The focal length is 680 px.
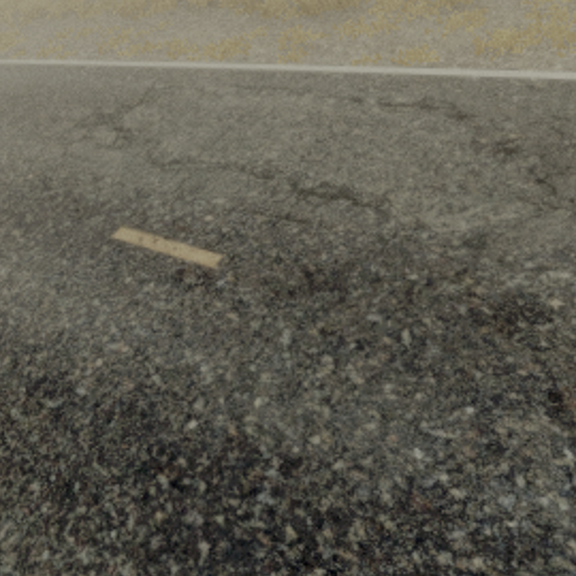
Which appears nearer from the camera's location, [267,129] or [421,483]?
[421,483]

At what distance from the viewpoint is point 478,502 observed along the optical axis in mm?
4642

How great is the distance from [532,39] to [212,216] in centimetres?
439

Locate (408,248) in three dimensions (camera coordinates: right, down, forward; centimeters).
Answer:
(99, -39, 618)

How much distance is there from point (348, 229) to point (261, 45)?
512 centimetres

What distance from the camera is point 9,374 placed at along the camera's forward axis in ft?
21.1

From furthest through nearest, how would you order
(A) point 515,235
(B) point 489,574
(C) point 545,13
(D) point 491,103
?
(C) point 545,13 > (D) point 491,103 > (A) point 515,235 > (B) point 489,574

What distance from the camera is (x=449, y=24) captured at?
9091 mm

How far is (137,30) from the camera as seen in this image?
41.0 ft

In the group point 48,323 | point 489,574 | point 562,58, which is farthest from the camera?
point 562,58

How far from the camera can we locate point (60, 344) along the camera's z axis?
649 centimetres

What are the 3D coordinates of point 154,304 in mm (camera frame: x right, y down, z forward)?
(-1280, 129, 6517)

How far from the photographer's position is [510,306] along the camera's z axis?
551 cm

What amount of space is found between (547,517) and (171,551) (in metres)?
2.29

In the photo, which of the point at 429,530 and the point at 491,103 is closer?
the point at 429,530

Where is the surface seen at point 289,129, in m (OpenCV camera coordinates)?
(0.00, -1.91, 8.06)

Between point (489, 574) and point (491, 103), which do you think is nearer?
point (489, 574)

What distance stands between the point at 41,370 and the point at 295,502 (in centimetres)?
277

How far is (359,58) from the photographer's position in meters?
9.18

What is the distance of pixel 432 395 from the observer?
5175 mm

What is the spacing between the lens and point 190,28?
11776 mm

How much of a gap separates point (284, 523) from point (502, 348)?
6.26 feet

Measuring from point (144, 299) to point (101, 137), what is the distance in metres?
3.63
